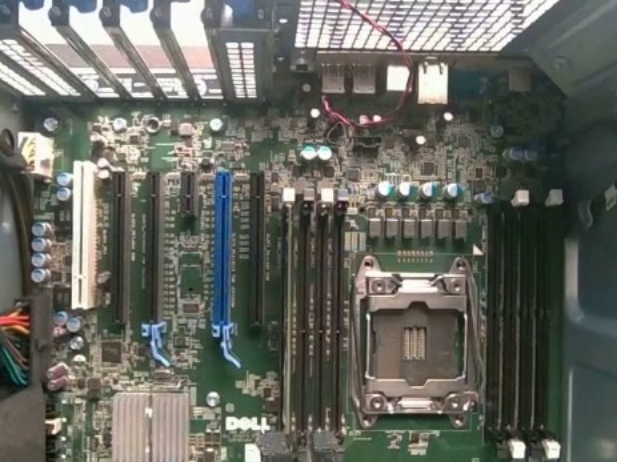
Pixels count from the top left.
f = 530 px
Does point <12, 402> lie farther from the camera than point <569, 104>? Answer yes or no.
no
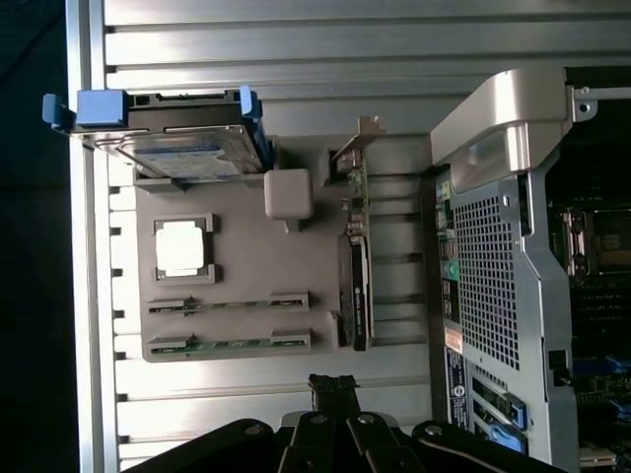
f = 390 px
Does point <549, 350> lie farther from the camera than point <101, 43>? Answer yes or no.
no
